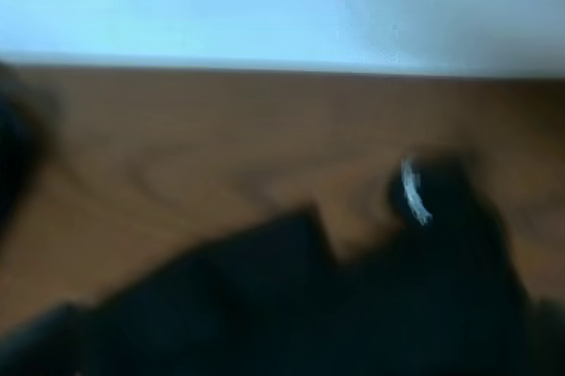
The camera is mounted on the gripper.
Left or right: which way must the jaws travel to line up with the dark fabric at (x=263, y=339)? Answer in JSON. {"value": "left"}
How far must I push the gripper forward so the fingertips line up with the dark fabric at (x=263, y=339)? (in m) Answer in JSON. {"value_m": 0.18}
